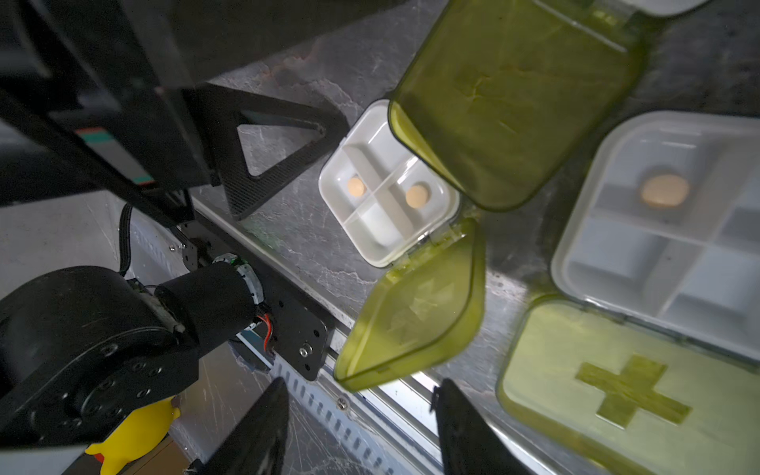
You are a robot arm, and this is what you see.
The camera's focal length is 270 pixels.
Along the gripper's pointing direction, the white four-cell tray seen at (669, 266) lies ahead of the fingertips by 16 millimeters.
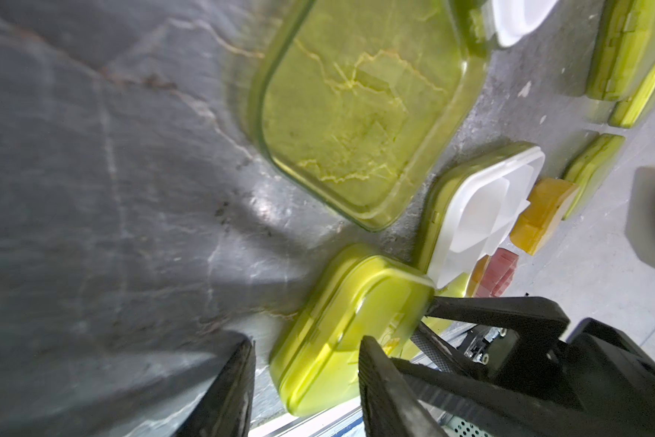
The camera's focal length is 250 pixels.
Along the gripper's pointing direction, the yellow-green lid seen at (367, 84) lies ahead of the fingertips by 17 millimeters.
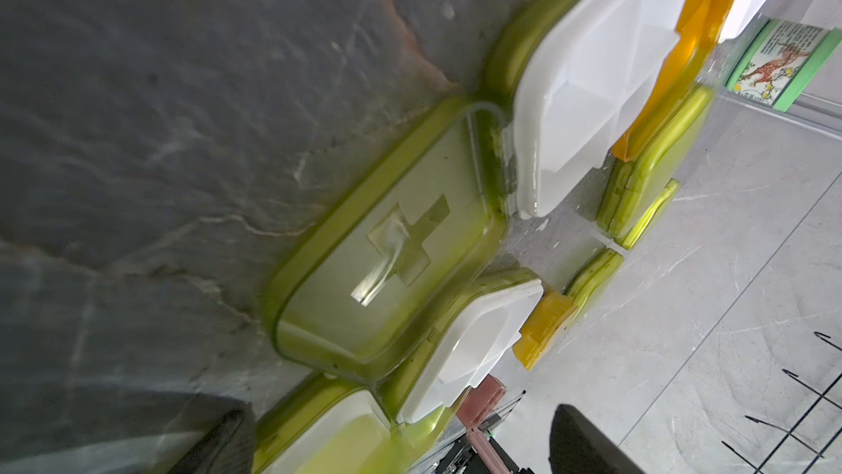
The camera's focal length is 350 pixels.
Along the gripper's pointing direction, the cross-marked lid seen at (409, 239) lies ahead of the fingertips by 23 millimeters.
